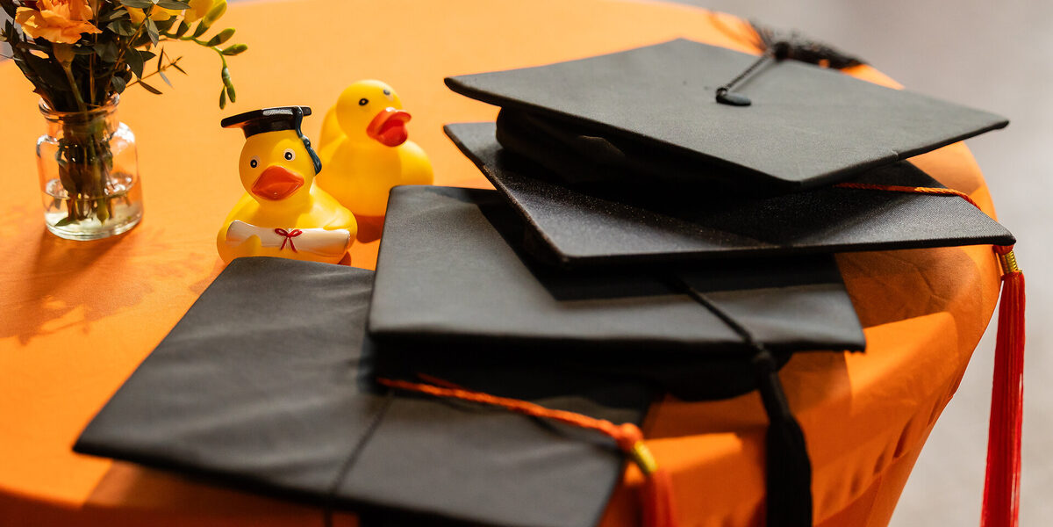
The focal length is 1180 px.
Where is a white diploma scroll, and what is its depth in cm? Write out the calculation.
Position in the image: (293, 238)
Edges: (226, 232), (349, 244)
Size in pixels = √((349 − 226)² + (244 − 232)²) = 124 px
Real size ≈ 7.0 cm
Distance from the camera = focal length × real size / size in pixels = 1180 × 7.0 / 124 = 66.6 cm
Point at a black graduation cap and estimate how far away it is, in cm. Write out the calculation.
Position in the image: (723, 215)
Edges: (483, 173), (1014, 241)
Size in pixels = √((1014 − 483)² + (241 − 173)²) = 535 px
Real size ≈ 29.3 cm
Distance from the camera = focal length × real size / size in pixels = 1180 × 29.3 / 535 = 64.6 cm
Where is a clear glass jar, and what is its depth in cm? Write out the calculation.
Position in the image: (89, 173)
Edges: (80, 111), (98, 238)
Size in pixels = √((98 − 80)² + (238 − 111)²) = 128 px
Real size ≈ 7.6 cm
Distance from the camera = focal length × real size / size in pixels = 1180 × 7.6 / 128 = 70.1 cm
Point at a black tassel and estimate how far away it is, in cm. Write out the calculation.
Position in the image: (802, 48)
Edges: (749, 25), (863, 63)
Size in pixels = √((863 − 749)² + (63 − 25)²) = 120 px
Real size ≈ 10.1 cm
Distance from the camera = focal length × real size / size in pixels = 1180 × 10.1 / 120 = 99.3 cm
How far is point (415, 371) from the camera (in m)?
0.56
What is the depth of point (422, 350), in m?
0.57
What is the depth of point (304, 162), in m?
0.67
